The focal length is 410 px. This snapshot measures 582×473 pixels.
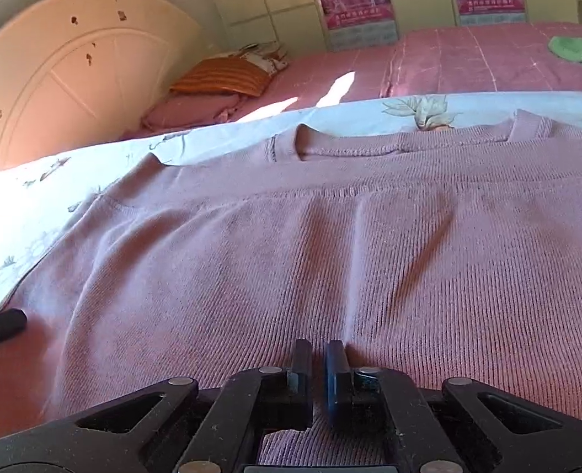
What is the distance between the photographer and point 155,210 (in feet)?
0.918

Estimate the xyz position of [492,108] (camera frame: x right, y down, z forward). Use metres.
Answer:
(0.146, -0.096, 0.266)

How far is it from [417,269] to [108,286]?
16.8 cm

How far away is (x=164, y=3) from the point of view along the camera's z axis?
63.41 inches

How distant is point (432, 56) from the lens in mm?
1210

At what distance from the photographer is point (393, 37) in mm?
2038

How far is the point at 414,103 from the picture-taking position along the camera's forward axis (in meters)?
0.307

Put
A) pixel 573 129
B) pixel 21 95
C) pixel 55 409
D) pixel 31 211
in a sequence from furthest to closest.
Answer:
pixel 21 95 → pixel 31 211 → pixel 573 129 → pixel 55 409

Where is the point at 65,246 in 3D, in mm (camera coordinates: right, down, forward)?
(-178, 6, 290)

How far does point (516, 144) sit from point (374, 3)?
6.998ft

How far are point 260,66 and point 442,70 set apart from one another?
2.717 ft

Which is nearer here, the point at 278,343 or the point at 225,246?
the point at 278,343

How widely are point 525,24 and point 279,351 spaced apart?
182.0 centimetres

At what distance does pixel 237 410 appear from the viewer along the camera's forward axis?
0.077 metres

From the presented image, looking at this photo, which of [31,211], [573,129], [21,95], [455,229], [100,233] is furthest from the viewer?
[21,95]

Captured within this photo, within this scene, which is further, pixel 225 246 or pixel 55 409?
pixel 225 246

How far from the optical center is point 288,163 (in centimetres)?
28.1

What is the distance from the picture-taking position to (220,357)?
0.524ft

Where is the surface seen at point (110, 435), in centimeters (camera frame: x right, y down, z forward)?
(-3.3, 3.5, 6.3)

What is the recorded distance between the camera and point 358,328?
15.4cm

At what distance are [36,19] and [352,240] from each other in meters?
1.361

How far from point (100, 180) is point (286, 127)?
20.2 cm

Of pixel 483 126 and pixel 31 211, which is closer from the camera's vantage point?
pixel 483 126
